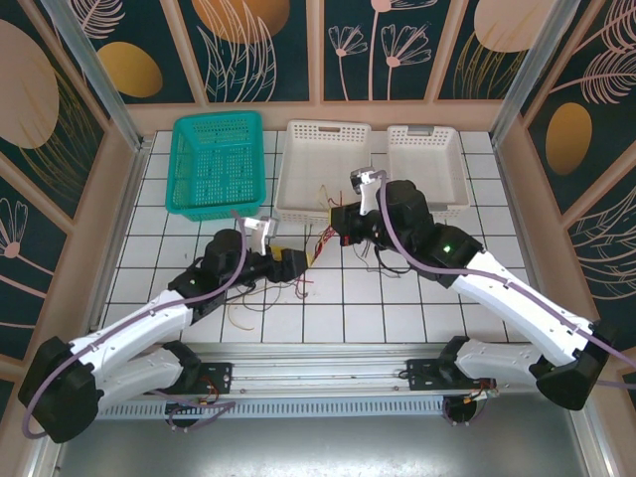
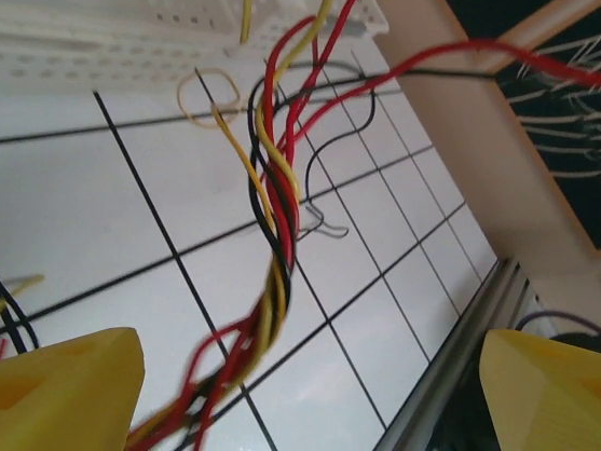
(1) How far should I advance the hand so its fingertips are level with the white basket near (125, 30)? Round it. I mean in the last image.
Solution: Estimated 0.18 m.
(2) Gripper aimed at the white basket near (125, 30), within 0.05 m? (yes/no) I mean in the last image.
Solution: No
